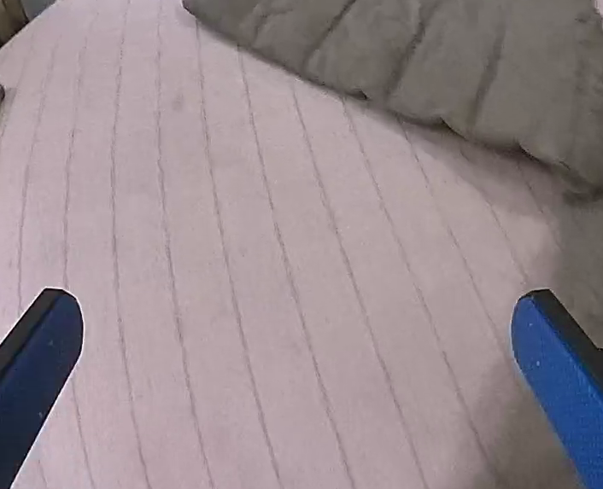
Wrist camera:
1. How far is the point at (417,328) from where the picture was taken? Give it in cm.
28.6 centimetres
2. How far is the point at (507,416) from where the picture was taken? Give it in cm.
25.8 centimetres
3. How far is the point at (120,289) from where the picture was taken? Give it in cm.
30.5 centimetres
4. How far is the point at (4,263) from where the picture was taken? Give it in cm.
31.7 centimetres
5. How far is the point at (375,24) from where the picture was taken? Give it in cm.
39.4 centimetres
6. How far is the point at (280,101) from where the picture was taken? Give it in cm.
38.3 centimetres
